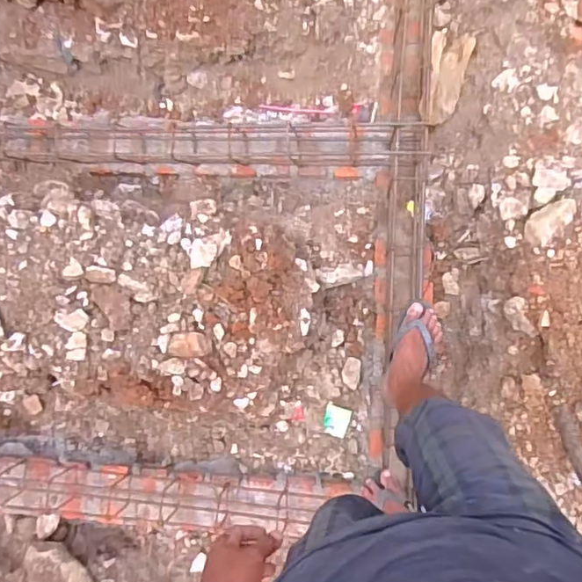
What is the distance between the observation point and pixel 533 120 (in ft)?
4.363

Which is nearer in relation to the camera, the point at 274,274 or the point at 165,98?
the point at 274,274

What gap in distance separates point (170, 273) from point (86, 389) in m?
0.319

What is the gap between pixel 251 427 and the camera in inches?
60.74

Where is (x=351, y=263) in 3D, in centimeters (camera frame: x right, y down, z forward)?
(16.4, -7.5, 153.6)

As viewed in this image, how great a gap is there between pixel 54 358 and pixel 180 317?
28.5 centimetres

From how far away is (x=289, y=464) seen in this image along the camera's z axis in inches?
60.85

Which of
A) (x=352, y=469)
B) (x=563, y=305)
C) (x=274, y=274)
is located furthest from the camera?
(x=352, y=469)

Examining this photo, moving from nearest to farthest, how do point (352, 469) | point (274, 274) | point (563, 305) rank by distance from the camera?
point (563, 305), point (274, 274), point (352, 469)

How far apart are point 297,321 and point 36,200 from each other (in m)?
0.677

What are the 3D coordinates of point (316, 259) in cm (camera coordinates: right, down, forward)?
(6.8, -8.2, 150.5)

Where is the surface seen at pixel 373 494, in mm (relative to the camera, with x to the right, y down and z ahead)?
(186, 457, 1277)

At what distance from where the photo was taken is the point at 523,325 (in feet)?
4.116

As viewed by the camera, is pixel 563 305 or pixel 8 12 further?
pixel 8 12

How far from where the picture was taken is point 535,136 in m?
1.332

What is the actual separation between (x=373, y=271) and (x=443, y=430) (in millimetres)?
775

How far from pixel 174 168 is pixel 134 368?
23.04 inches

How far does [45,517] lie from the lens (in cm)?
152.5

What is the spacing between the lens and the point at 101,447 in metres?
1.653

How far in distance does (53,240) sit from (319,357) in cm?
70.9

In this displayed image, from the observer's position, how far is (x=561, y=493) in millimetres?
1301

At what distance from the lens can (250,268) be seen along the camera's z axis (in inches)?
52.42

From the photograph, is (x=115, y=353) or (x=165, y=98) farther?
(x=165, y=98)
